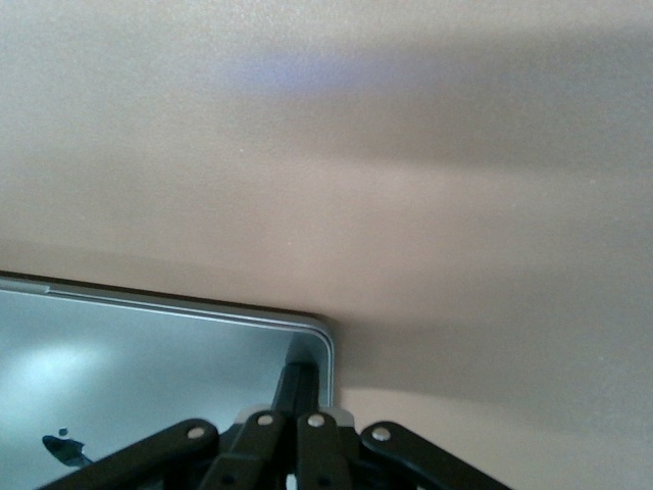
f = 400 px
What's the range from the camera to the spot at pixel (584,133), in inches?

4.4 in

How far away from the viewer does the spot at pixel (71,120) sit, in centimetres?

14.0 cm

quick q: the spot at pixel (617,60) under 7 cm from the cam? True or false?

false

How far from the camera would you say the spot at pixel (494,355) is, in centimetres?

15.3 cm

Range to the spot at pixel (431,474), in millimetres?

93 mm

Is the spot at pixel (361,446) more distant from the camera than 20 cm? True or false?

false

